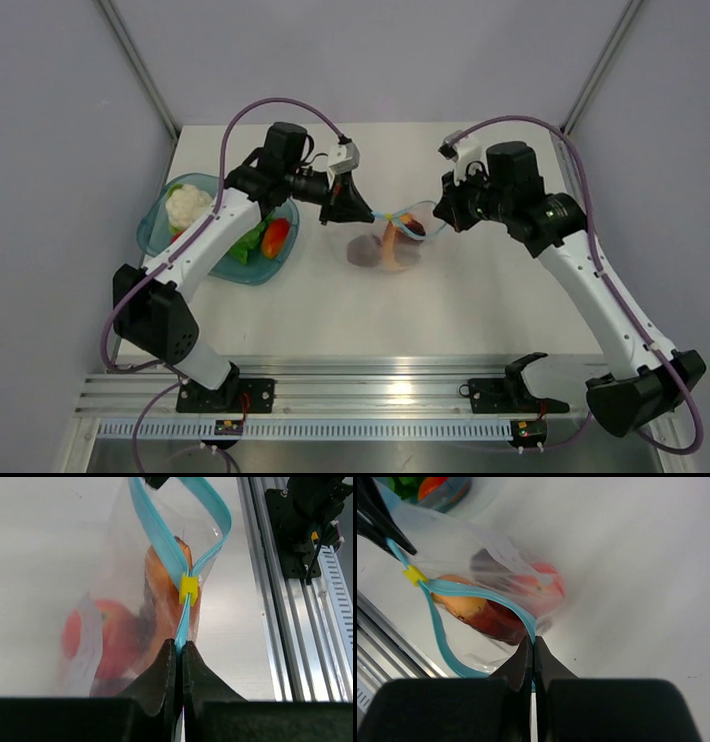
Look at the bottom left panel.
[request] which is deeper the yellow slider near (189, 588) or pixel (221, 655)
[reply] Pixel (221, 655) sits farther back.
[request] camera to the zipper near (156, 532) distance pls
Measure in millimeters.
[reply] It's 158 mm away.
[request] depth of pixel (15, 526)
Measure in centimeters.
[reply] Somewhere near 47.0 cm.
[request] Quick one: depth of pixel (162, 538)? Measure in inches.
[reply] It's roughly 6.2 in from the lens.
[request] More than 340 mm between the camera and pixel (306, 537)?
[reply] yes
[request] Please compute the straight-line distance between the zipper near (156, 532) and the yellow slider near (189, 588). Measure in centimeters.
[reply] Straight line: 3.7 cm.
